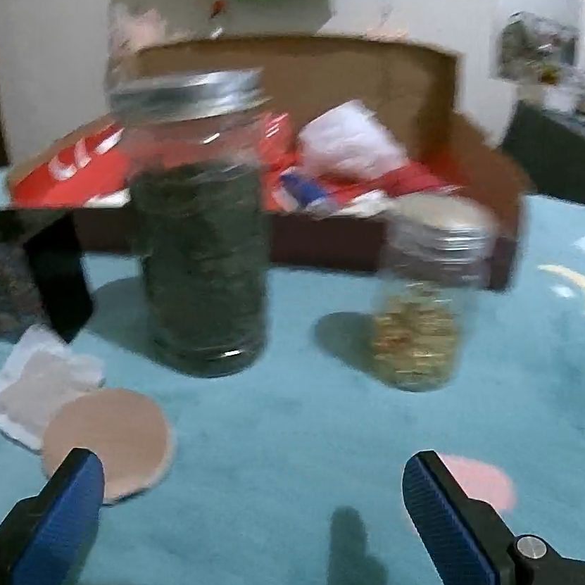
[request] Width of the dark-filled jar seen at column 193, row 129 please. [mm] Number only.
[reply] 48
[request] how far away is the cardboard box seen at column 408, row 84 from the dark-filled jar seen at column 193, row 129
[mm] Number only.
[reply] 368
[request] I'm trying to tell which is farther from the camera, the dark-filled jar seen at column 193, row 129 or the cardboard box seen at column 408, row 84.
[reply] cardboard box
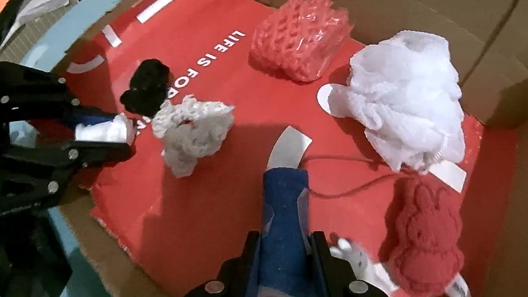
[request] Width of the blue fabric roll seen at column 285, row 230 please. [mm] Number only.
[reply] 22
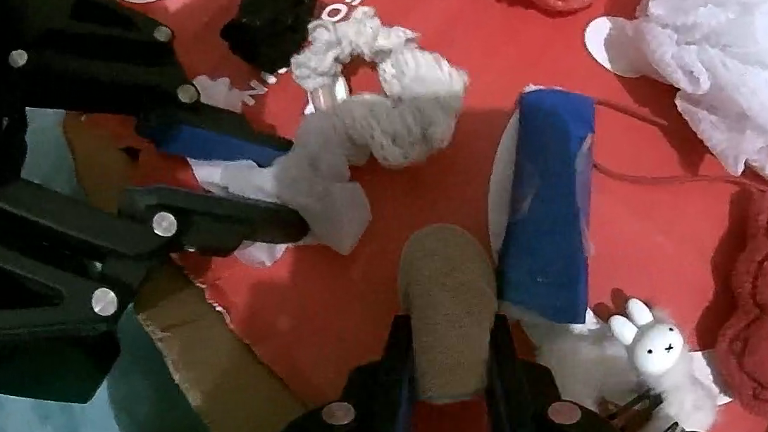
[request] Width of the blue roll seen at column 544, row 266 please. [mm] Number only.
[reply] 23
